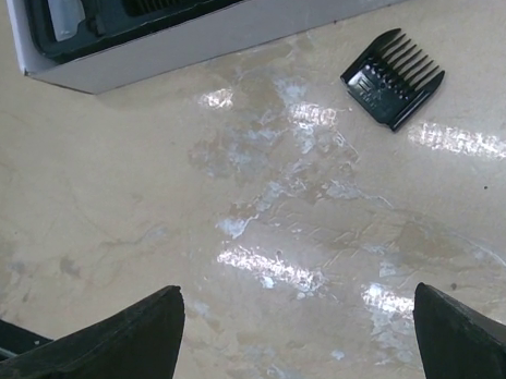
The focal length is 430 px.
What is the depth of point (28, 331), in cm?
38.9
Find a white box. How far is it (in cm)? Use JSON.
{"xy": [300, 7], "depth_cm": 24.9}
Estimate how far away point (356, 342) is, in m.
0.294
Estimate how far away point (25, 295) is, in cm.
38.6
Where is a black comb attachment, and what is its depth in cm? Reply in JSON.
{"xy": [393, 78], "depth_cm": 25.9}
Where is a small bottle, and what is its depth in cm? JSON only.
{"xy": [68, 13], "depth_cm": 27.7}
